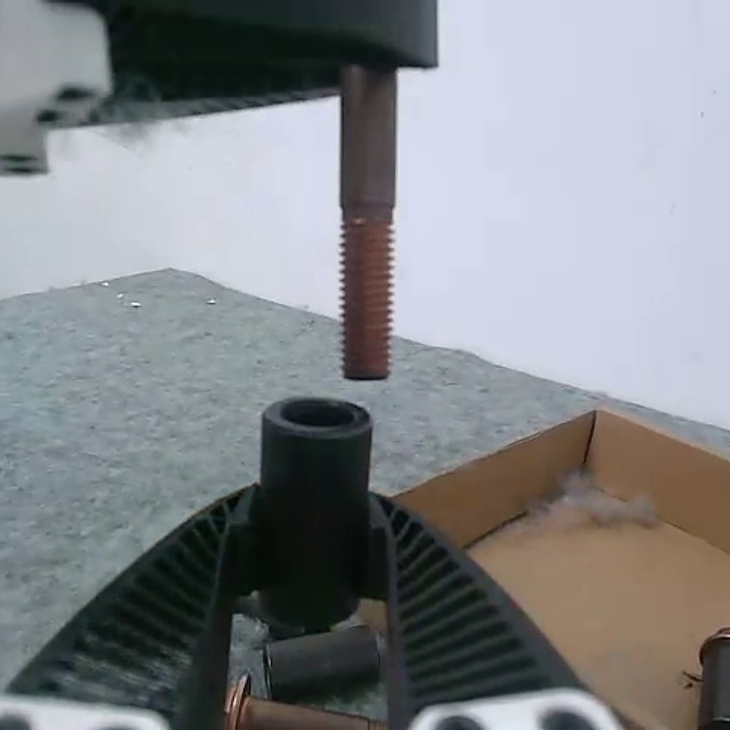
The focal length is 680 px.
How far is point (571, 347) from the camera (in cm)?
49.6
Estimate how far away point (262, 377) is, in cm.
48.7
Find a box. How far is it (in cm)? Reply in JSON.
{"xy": [628, 599], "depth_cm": 27.7}
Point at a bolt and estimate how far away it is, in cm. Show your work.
Pixel: (367, 92)
Edge pixels: (368, 70), (368, 379)
Apparent size = 379 - 70 = 309 px
Actual size ≈ 4.8 cm
Distance from the camera = focal length · actual size / apparent size = 680 · 4.8 / 309 = 10.6 cm
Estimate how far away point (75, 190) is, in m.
0.853
